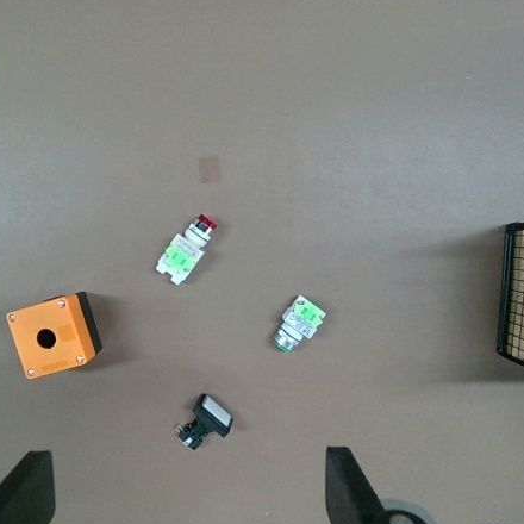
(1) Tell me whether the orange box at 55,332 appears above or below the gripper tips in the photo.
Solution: Above
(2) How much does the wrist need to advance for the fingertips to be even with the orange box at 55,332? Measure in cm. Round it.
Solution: Around 32 centimetres
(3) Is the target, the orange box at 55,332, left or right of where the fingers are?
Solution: Left
